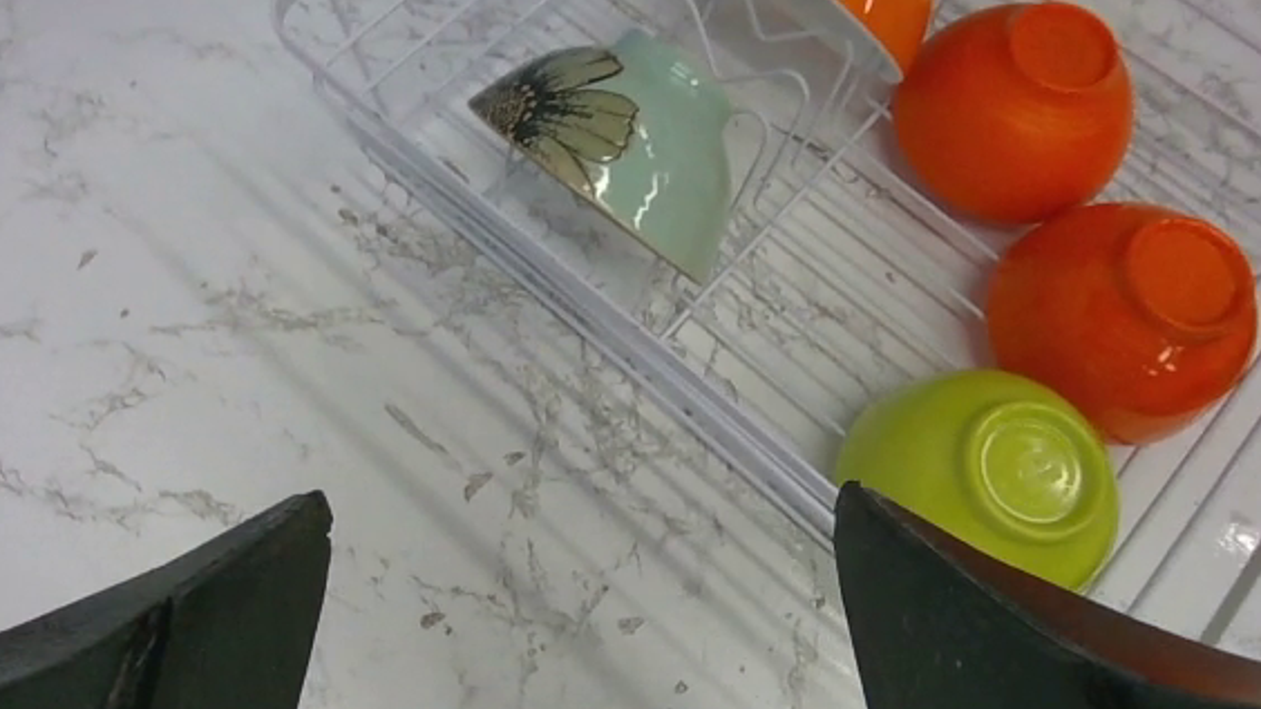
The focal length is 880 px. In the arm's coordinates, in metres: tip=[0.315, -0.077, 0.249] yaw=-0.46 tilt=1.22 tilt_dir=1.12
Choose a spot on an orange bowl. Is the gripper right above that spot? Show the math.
Orange bowl: pixel (1011, 112)
Where the gripper would land: (601, 633)
Offset right in the picture ≈ 0.182 m
Offset up in the picture ≈ 0.215 m
Picture right, in the arm's axes = (cos(yaw), sin(yaw)) = (cos(-0.46), sin(-0.46)) = (0.896, -0.444)
Picture up, in the arm's axes = (-sin(yaw), cos(yaw)) = (0.444, 0.896)
Move = offset right × picture right + offset up × picture up = 0.182 × (0.896, -0.444) + 0.215 × (0.444, 0.896) = (0.259, 0.112) m
Target = tip + move = (0.315, -0.077) + (0.259, 0.112) = (0.574, 0.035) m
Distance to move = √(0.259² + 0.112²) = 0.282 m
Lined up (within 0.02 m)? 0.282 ≥ 0.02, so no
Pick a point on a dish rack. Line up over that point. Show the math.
Dish rack: pixel (841, 296)
Where the gripper would land: (601, 633)
Offset right in the picture ≈ 0.118 m
Offset up in the picture ≈ 0.159 m
Picture right, in the arm's axes = (cos(yaw), sin(yaw)) = (cos(-0.46), sin(-0.46)) = (0.896, -0.444)
Picture up, in the arm's axes = (-sin(yaw), cos(yaw)) = (0.444, 0.896)
Move = offset right × picture right + offset up × picture up = 0.118 × (0.896, -0.444) + 0.159 × (0.444, 0.896) = (0.176, 0.090) m
Target = tip + move = (0.315, -0.077) + (0.176, 0.090) = (0.491, 0.013) m
Distance to move = √(0.176² + 0.090²) = 0.198 m
Lined up to begin with (within 0.02 m)? 0.198 ≥ 0.02, so no
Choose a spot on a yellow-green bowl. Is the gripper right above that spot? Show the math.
Yellow-green bowl: pixel (982, 452)
Where the gripper would land: (601, 633)
Offset right in the picture ≈ 0.139 m
Offset up in the picture ≈ 0.055 m
Picture right, in the arm's axes = (cos(yaw), sin(yaw)) = (cos(-0.46), sin(-0.46)) = (0.896, -0.444)
Picture up, in the arm's axes = (-sin(yaw), cos(yaw)) = (0.444, 0.896)
Move = offset right × picture right + offset up × picture up = 0.139 × (0.896, -0.444) + 0.055 × (0.444, 0.896) = (0.149, -0.012) m
Target = tip + move = (0.315, -0.077) + (0.149, -0.012) = (0.464, -0.089) m
Distance to move = √(0.149² + (-0.012)²) = 0.149 m
Lined up (within 0.02 m)? 0.149 ≥ 0.02, so no
